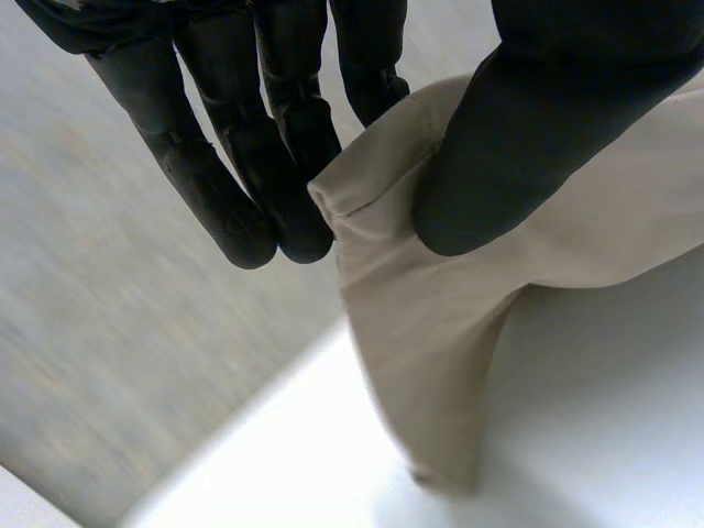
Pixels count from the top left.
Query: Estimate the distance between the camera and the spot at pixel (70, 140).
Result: Approximately 51.9 centimetres.
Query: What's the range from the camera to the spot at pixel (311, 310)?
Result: Approximately 63.5 centimetres.
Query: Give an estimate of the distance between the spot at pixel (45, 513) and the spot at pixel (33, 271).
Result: Approximately 29.6 centimetres.
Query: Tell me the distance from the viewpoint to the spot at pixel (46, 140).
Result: Approximately 51.1 centimetres.
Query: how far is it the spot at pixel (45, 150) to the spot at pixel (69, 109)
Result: Approximately 5.7 centimetres.
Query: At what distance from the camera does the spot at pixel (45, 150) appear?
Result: Approximately 51.2 centimetres.
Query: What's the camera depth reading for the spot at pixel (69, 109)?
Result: Approximately 51.6 centimetres.
